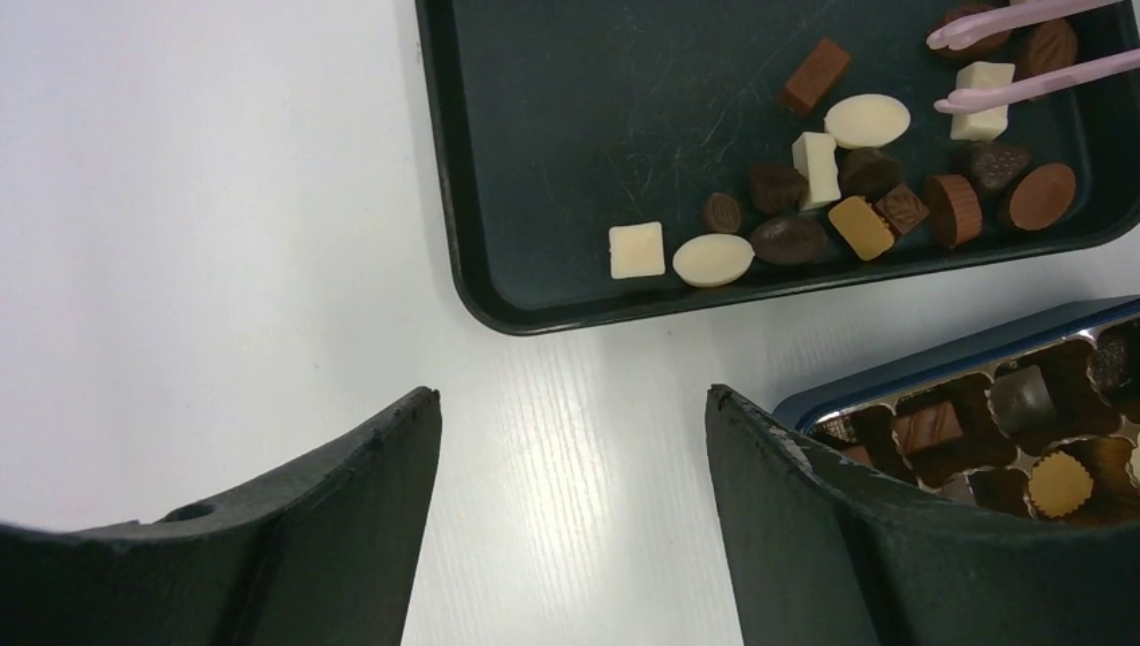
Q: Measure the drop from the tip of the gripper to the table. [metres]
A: 0.169
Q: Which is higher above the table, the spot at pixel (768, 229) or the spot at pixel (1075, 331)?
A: spot at pixel (1075, 331)
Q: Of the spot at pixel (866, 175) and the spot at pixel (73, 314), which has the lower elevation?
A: spot at pixel (73, 314)
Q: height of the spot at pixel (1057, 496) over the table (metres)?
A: 0.023
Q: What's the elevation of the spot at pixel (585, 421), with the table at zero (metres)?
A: 0.000
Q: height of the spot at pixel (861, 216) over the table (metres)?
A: 0.019
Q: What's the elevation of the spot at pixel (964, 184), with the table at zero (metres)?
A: 0.022
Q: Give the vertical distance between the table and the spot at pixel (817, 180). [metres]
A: 0.020
